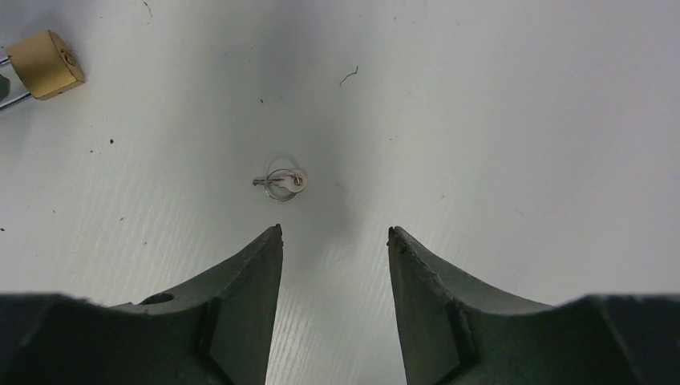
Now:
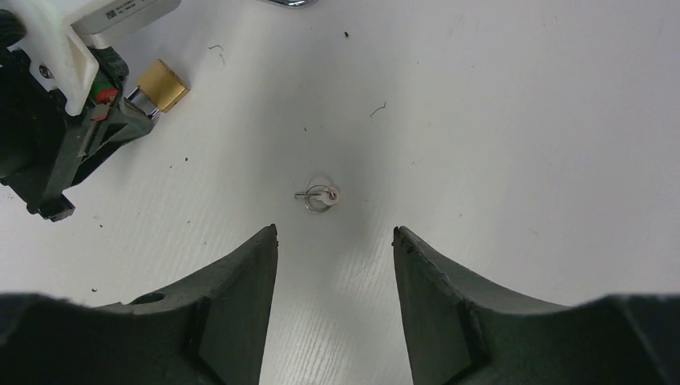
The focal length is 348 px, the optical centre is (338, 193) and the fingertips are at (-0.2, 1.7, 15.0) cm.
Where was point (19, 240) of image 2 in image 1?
out of view
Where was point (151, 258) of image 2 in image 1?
[77, 265]
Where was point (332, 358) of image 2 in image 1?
[306, 356]
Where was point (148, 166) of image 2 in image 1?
[59, 150]
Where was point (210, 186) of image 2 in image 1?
[146, 174]
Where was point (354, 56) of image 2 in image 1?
[319, 9]
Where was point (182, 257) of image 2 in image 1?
[117, 262]
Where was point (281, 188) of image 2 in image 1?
[234, 173]
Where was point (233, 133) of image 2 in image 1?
[171, 107]
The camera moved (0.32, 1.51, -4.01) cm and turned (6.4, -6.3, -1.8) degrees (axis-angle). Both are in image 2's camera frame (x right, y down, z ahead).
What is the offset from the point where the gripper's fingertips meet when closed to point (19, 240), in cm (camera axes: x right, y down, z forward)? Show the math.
In image 1: out of view, so can't triangulate
Depth by eye ≈ 26.2 cm
Right of the camera ≈ -24.3 cm
Down from the camera ≈ 3.5 cm
From the fingertips = (right, down, depth) - fingertips = (-24.3, 3.5, 26.2) - (-0.2, 1.7, 15.0) = (-24.1, 1.8, 11.2) cm
Between the fingers? no
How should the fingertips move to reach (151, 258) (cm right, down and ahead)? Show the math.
In image 1: (77, 265)
Lens distortion: small
Without the rotation = (77, 265) rotated by (-6.4, 6.3, 1.8) degrees = (124, 292)
Disparity in y = 292 - 258 = 34 px
Pixels from centre = 292 - 193 = 99 px
Depth = (focal length * move down - pixels from centre * move ahead) / disparity = (348 * 1.51 - 99 * (-4.01)) / 34 = (525.48 - (-396.99)) / 34 = 922.47 / 34 = 27.1 cm
Right of the camera = (x - centre x) * depth / focal length = (151 - 338) * 27.1 / 348 = -14.6 cm
Down from the camera = (y - centre y) * depth / focal length = (258 - 193) * 27.1 / 348 = 5.1 cm
From the fingertips = (right, down, depth) - fingertips = (-14.6, 5.1, 27.1) - (-0.2, 1.7, 15.0) = (-14.4, 3.4, 12.1) cm
Between the fingers? no
